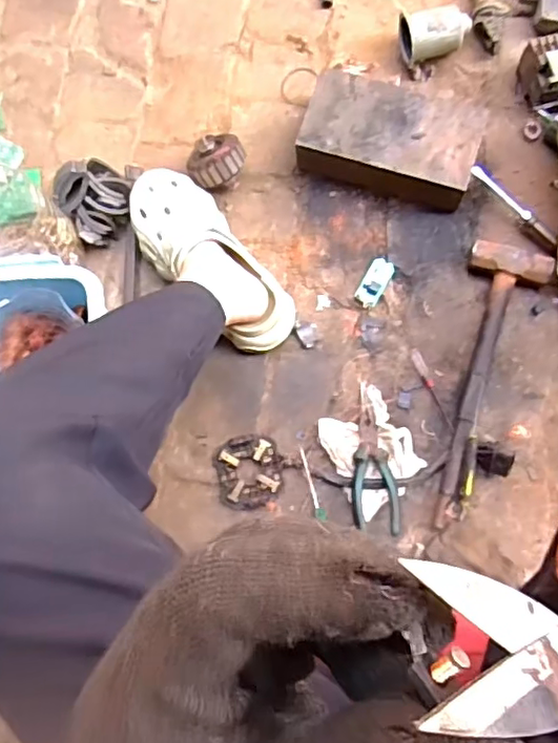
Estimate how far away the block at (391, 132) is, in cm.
80.1
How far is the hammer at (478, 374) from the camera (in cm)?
75.7
